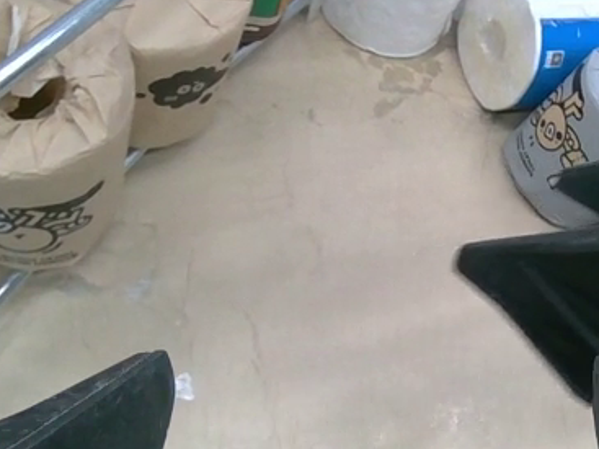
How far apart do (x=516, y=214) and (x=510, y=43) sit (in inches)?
5.38

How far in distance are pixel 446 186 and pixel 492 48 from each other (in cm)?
12.3

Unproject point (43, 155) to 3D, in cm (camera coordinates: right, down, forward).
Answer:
(-11.3, -3.1, 34.2)

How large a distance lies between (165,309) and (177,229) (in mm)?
58

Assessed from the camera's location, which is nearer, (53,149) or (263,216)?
(53,149)

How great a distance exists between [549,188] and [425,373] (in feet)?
0.59

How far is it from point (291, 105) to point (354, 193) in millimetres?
88

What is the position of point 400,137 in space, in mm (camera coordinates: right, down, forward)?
(84, -70, 570)

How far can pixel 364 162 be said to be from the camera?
0.55 metres

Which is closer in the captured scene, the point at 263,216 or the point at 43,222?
the point at 43,222

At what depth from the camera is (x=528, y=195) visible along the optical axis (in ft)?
1.82

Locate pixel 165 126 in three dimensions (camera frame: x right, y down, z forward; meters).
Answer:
(-0.082, -0.062, 0.468)

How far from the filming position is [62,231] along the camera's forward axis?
0.40 m

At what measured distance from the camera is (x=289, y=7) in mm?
581

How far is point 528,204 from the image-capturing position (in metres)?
0.56

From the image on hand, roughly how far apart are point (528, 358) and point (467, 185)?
0.15 metres

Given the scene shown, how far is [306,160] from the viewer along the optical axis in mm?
541

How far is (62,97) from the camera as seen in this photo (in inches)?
14.54

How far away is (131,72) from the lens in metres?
0.38

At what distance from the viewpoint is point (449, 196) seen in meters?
0.55

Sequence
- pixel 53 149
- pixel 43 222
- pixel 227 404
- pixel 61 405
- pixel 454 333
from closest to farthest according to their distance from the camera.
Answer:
1. pixel 61 405
2. pixel 53 149
3. pixel 43 222
4. pixel 227 404
5. pixel 454 333

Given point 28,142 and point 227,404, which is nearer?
point 28,142

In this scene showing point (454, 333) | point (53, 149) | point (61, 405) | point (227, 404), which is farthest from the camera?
point (454, 333)
